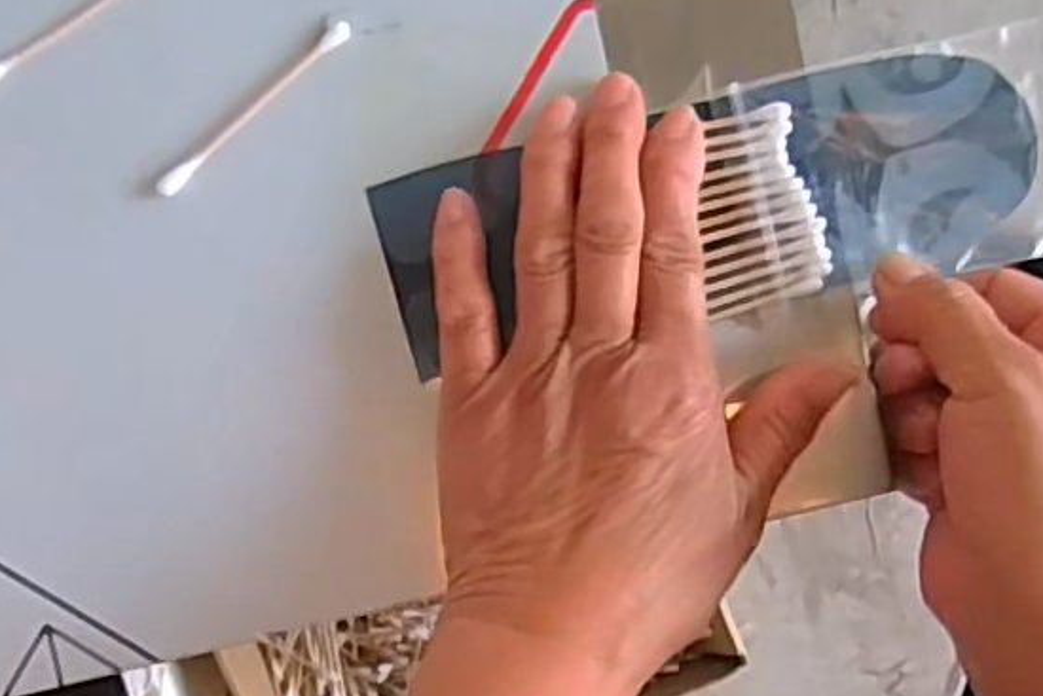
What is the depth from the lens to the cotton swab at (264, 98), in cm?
31.5
